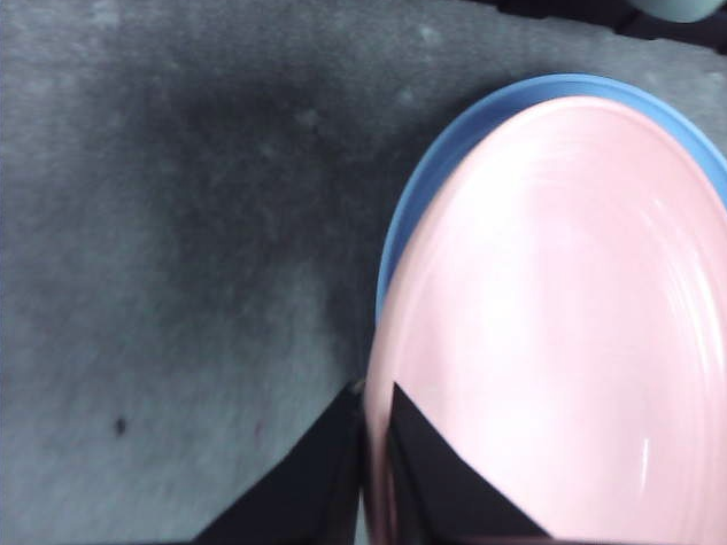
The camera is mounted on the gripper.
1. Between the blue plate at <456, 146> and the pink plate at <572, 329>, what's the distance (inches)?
approximately 3.3 in
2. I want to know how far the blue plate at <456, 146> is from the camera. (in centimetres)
approximately 21.1 cm
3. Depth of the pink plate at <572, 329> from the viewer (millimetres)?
approximately 192 mm
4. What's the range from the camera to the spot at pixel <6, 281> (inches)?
approximately 6.5 in
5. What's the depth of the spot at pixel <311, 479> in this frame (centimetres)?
approximately 8.2 cm
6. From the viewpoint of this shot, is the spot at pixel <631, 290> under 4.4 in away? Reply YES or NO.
NO
